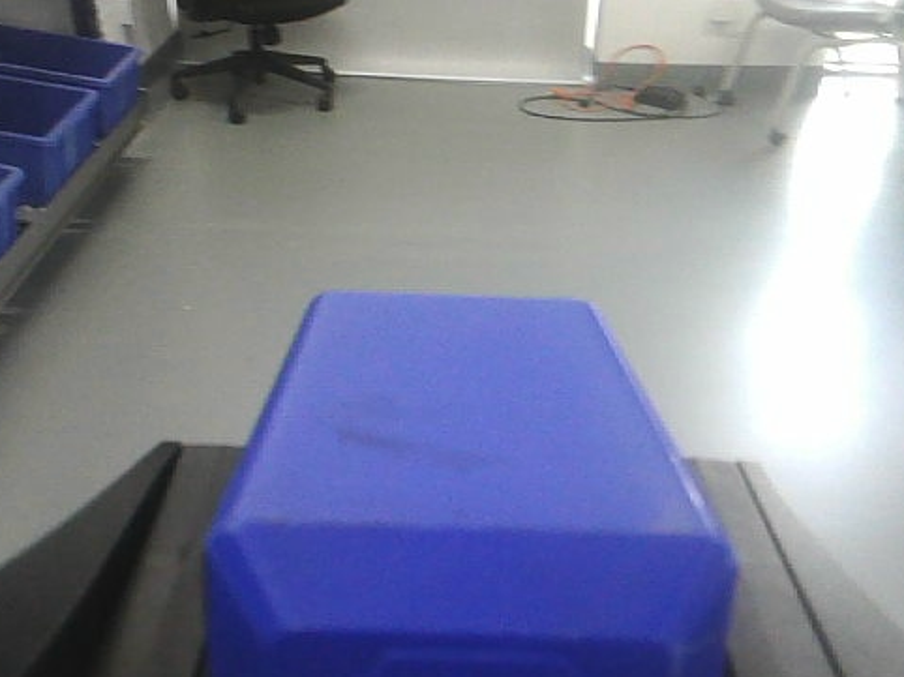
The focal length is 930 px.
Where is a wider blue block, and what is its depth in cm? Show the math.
Location: (475, 565)
Edges: (209, 551), (730, 551)
Apparent size = 730 - 209 = 521 px
Real size ≈ 4.3 cm
Depth = focal length · real size / apparent size = 930 · 4.3 / 521 = 7.7 cm
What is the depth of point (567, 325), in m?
0.12
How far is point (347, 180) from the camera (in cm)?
280.1
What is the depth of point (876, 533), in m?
1.54
